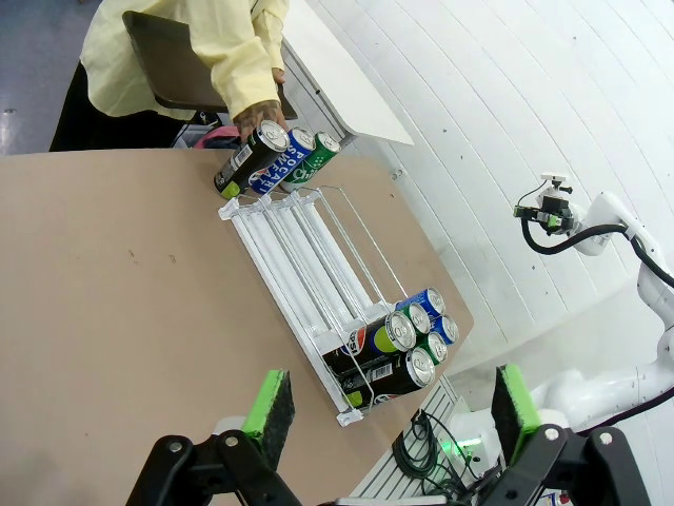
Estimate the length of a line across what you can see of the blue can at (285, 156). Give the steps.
Physical size ≈ 13.3 cm
Endpoints: (253, 189), (310, 132)
Size in pixels = √((310 − 253)² + (189 − 132)²) = 81 px
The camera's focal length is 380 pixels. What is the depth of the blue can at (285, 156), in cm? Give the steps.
Distance = focal length × physical size ÷ size in pixels = 380 × 13.3 ÷ 81 = 62.4 cm
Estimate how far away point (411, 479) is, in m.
0.778
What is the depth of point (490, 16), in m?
1.631
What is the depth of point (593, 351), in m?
1.631
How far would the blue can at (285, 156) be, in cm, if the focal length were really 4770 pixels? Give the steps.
Distance = focal length × physical size ÷ size in pixels = 4770 × 13.3 ÷ 81 = 783.2 cm
